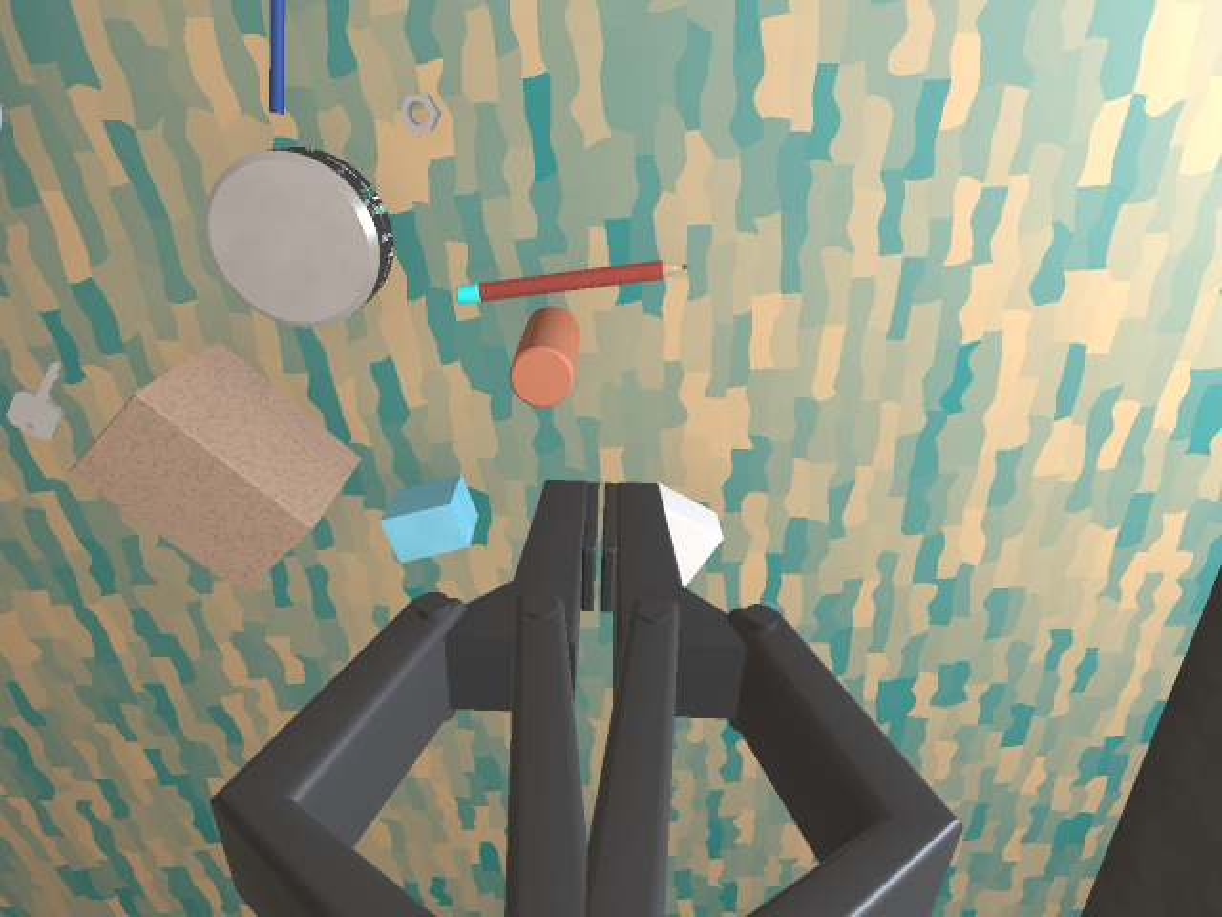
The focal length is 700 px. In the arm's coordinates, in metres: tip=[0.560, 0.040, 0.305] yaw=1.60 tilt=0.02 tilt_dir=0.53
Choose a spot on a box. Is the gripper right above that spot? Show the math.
Box: at (218, 465)
Where the gripper would land: (605, 253)
Error right in the picture ~ -0.188 m
Error up in the picture ~ -0.094 m
Picture right, in the arm's axes = (cos(yaw), sin(yaw)) = (cos(1.60), sin(1.60)) = (-0.029, 1.000)
Picture up, in the arm's axes = (-sin(yaw), cos(yaw)) = (-1.000, -0.029)
Move = error right * picture right + error up * picture up = -0.188 * (-0.029, 1.000) + (-0.094) * (-1.000, -0.029) = (0.099, -0.185) m
New position = tip + move = (0.560, 0.040) + (0.099, -0.185) = (0.659, -0.145) m
Length of the move = sqrt(0.099**2 + (-0.185)**2) = 0.210 m
Lined up (within 0.02 m)? 0.210 >= 0.02, so no
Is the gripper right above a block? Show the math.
Block: at (430, 518)
Where the gripper would land: (605, 253)
Error right in the picture ~ -0.098 m
Error up in the picture ~ -0.149 m
Picture right, in the arm's axes = (cos(yaw), sin(yaw)) = (cos(1.60), sin(1.60)) = (-0.029, 1.000)
Picture up, in the arm's axes = (-sin(yaw), cos(yaw)) = (-1.000, -0.029)
Move = error right * picture right + error up * picture up = -0.098 * (-0.029, 1.000) + (-0.149) * (-1.000, -0.029) = (0.152, -0.094) m
New position = tip + move = (0.560, 0.040) + (0.152, -0.094) = (0.712, -0.054) m
Length of the move = sqrt(0.152**2 + (-0.094)**2) = 0.179 m
Lined up (within 0.02 m)? 0.179 >= 0.02, so no
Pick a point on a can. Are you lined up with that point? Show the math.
Can: at (298, 235)
Where the gripper would land: (605, 253)
Error right in the picture ~ -0.150 m
Error up in the picture ~ 0.009 m
Picture right, in the arm's axes = (cos(yaw), sin(yaw)) = (cos(1.60), sin(1.60)) = (-0.029, 1.000)
Picture up, in the arm's axes = (-sin(yaw), cos(yaw)) = (-1.000, -0.029)
Move = error right * picture right + error up * picture up = -0.150 * (-0.029, 1.000) + 0.009 * (-1.000, -0.029) = (-0.005, -0.150) m
New position = tip + move = (0.560, 0.040) + (-0.005, -0.150) = (0.555, -0.110) m
Length of the move = sqrt((-0.005)**2 + (-0.150)**2) = 0.150 m
Lined up (within 0.02 m)? 0.150 >= 0.02, so no
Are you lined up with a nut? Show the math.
Nut: at (409, 113)
Where the gripper would land: (605, 253)
Error right in the picture ~ -0.098 m
Error up in the picture ~ 0.065 m
Picture right, in the arm's axes = (cos(yaw), sin(yaw)) = (cos(1.60), sin(1.60)) = (-0.029, 1.000)
Picture up, in the arm's axes = (-sin(yaw), cos(yaw)) = (-1.000, -0.029)
Move = error right * picture right + error up * picture up = -0.098 * (-0.029, 1.000) + 0.065 * (-1.000, -0.029) = (-0.062, -0.100) m
New position = tip + move = (0.560, 0.040) + (-0.062, -0.100) = (0.498, -0.060) m
Length of the move = sqrt((-0.062)**2 + (-0.100)**2) = 0.118 m
Lined up (within 0.02 m)? 0.118 >= 0.02, so no
